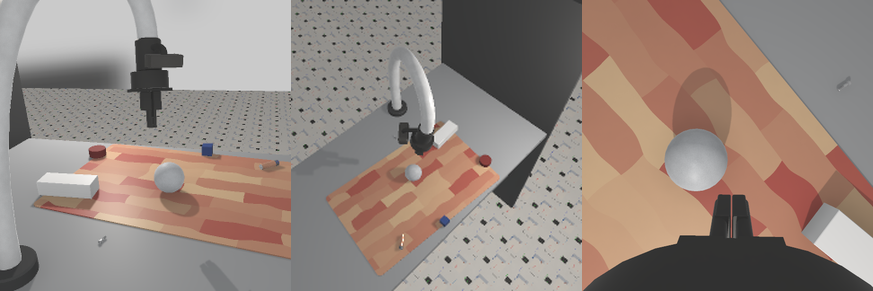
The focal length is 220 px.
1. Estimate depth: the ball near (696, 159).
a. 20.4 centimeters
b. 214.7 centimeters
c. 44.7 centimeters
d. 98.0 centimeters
a. 20.4 centimeters
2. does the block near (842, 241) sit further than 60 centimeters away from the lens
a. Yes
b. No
b. No
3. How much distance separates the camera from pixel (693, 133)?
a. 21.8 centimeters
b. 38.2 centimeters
a. 21.8 centimeters
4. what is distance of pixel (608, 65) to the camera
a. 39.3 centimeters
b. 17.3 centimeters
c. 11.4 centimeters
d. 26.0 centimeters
d. 26.0 centimeters
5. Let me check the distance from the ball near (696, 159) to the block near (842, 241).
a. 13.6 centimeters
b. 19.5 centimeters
b. 19.5 centimeters
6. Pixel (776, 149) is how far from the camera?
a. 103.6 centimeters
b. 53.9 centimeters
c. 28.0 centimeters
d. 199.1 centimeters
c. 28.0 centimeters
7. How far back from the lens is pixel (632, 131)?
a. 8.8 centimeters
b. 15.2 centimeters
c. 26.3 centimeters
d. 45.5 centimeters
c. 26.3 centimeters
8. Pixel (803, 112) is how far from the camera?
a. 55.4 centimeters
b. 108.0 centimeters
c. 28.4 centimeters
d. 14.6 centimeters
c. 28.4 centimeters
